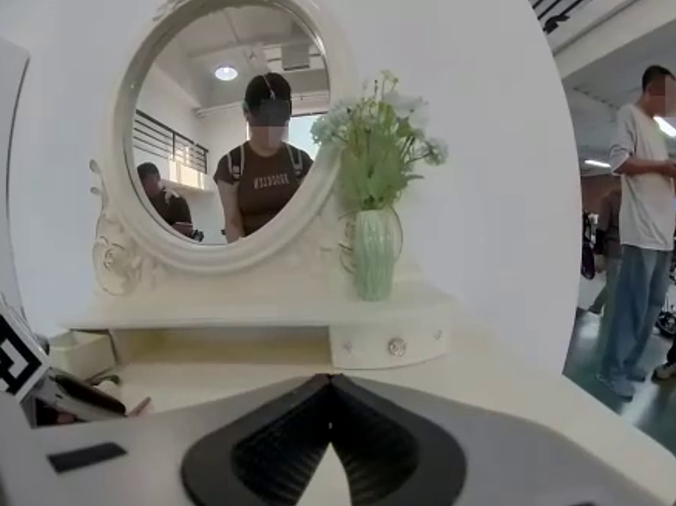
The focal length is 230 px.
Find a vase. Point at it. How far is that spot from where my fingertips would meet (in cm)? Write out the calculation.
Where the fingertips would meet: at (317, 370), depth: about 10.7 cm
Vase: at (374, 244), depth: about 29.9 cm
Forward = object depth - fingertip depth = 29.9 - 10.7 = 19.2 cm
Right of the fingertips: about 6.3 cm
Down from the fingertips: about -7.6 cm
Distance = sqrt(forward^2 + right^2 + down^2) = sqrt(19.2^2 + 6.3^2 + (-7.6)^2) = 21.6 cm
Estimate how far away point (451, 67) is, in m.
0.35
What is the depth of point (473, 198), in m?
0.40
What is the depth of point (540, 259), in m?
0.43
